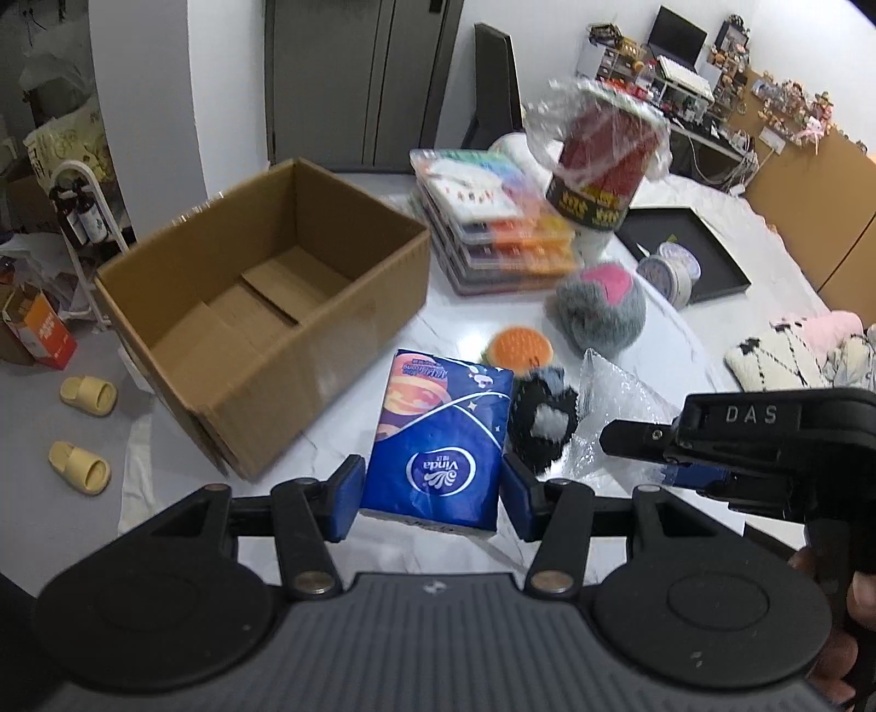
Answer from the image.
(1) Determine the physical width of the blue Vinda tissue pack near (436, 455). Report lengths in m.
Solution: 0.046
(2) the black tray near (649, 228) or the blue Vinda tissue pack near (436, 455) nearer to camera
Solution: blue Vinda tissue pack
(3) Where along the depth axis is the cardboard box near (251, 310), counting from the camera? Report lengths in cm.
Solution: 32.7
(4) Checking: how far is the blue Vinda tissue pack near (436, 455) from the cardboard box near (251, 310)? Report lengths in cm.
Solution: 25.7
